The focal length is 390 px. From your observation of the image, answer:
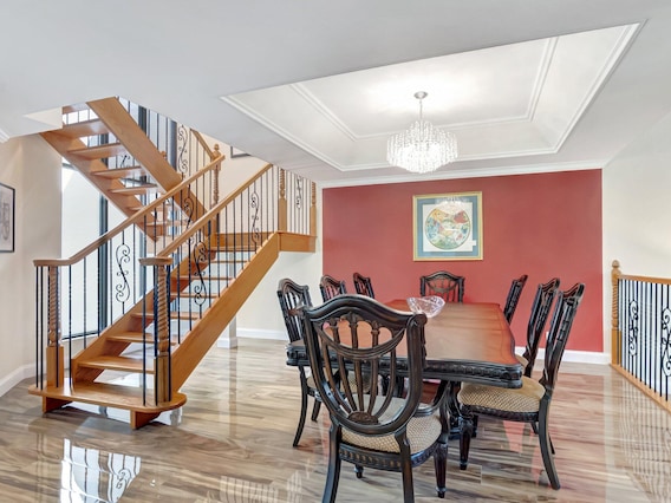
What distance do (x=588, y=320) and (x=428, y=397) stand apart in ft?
8.84

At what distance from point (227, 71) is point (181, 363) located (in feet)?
7.03

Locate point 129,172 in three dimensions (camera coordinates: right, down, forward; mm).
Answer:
(-2231, -854, 4317)

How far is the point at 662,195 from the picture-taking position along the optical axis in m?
4.18

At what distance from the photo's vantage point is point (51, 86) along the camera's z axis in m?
2.55

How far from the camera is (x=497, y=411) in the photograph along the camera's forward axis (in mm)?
2038

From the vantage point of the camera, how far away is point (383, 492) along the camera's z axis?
198cm

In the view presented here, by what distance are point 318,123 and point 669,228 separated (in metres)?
3.99

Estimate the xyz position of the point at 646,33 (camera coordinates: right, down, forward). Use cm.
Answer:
(157, -110, 190)

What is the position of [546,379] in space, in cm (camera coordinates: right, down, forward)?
(111, 67, 200)

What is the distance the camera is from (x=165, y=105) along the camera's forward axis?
2.85m

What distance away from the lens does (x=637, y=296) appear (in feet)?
12.8

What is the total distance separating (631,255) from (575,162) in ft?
4.03

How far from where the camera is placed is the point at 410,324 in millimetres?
1423

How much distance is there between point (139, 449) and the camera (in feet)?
8.21

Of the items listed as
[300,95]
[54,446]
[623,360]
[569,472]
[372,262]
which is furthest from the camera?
[372,262]

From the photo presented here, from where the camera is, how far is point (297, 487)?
2048 mm

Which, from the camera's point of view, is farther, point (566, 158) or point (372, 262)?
point (372, 262)

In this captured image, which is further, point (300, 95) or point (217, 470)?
point (300, 95)

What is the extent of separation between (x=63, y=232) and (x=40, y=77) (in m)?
2.97

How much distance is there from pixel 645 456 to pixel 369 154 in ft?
12.6

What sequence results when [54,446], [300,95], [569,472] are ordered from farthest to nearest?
[300,95] > [54,446] > [569,472]

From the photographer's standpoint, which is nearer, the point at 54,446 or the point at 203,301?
the point at 54,446
